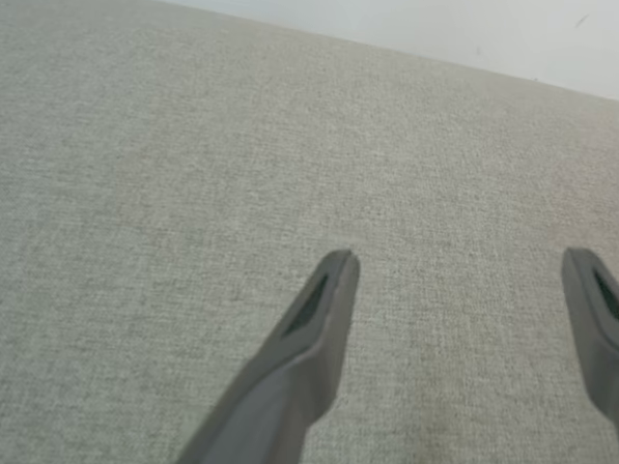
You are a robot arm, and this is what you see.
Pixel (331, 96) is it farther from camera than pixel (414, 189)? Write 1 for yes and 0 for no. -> 1
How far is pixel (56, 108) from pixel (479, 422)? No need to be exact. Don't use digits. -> Twenty-two centimetres
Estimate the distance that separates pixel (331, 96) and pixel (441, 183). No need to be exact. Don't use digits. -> Nine centimetres
